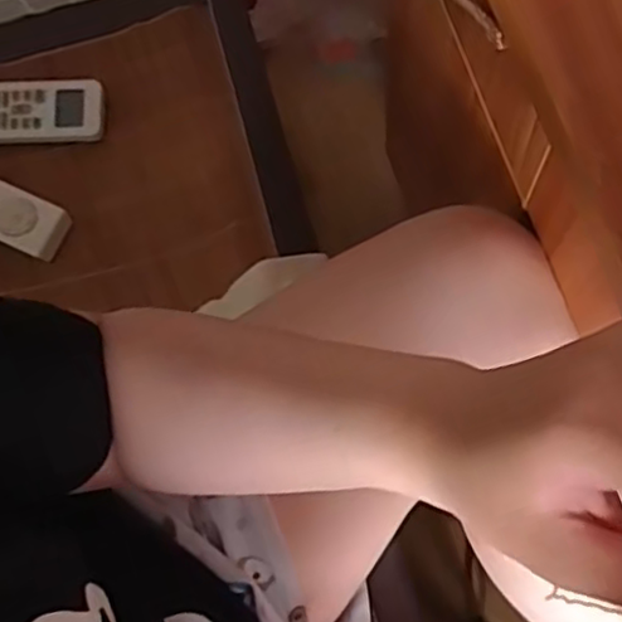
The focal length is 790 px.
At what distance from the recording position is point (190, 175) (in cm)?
71.9

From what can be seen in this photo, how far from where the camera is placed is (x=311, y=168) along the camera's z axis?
1148 mm

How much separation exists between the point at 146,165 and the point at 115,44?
115 mm

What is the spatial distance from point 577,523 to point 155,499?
339mm

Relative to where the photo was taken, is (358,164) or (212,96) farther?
(358,164)

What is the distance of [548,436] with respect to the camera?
21.3 centimetres

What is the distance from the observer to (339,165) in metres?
1.12

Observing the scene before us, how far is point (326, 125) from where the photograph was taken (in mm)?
1126

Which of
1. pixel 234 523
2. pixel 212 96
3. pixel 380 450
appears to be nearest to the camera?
pixel 380 450

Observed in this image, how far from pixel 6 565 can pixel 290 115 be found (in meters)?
0.94

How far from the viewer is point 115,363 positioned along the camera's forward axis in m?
0.40

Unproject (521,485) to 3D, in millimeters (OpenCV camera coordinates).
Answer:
(62, 51, 224)

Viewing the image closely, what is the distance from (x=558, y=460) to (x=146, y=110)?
0.60 m

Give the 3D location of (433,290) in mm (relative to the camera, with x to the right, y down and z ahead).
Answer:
(85, -14, 542)

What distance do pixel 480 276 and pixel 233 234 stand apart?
0.27 meters

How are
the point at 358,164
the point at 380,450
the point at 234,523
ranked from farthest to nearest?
the point at 358,164 > the point at 234,523 > the point at 380,450

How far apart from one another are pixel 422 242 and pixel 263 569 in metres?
0.24

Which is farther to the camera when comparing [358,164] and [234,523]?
[358,164]

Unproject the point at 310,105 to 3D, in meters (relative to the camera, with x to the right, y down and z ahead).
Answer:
(0.002, -0.290, 1.145)

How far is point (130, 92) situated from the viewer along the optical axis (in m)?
0.73

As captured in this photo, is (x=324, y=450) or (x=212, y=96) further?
(x=212, y=96)

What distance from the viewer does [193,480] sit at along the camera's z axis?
0.39 m

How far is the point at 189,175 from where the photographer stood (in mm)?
719
